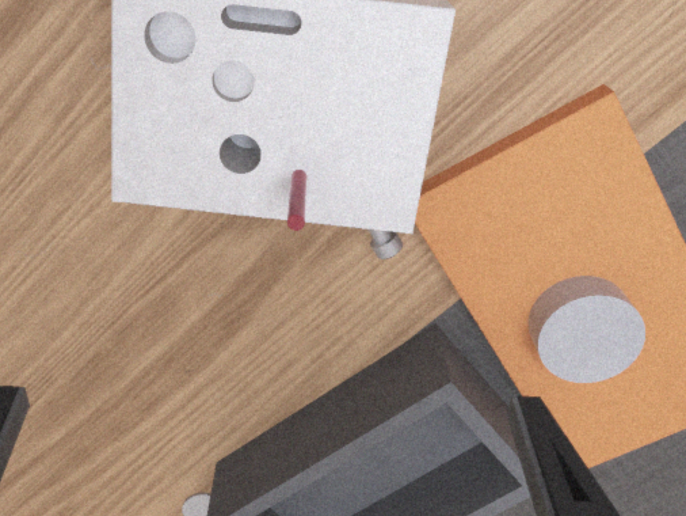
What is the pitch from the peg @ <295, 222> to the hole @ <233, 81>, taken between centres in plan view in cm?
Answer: 4
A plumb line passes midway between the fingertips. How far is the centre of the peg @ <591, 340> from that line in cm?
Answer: 15
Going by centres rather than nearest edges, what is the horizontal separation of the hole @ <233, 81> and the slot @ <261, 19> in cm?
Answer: 2
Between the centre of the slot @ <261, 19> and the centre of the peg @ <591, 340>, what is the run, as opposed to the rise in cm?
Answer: 19
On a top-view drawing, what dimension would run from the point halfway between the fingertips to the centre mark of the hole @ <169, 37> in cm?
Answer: 6
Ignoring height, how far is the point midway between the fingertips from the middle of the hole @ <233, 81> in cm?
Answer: 4
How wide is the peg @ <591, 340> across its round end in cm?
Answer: 4
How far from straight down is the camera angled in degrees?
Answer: 29
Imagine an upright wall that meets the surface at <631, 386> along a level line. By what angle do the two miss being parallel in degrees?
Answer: 90
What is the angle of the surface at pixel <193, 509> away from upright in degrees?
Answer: 90
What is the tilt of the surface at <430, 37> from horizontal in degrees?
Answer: 0
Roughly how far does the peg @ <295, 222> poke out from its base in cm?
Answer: 4
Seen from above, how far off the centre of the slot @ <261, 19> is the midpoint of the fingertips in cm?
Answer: 5
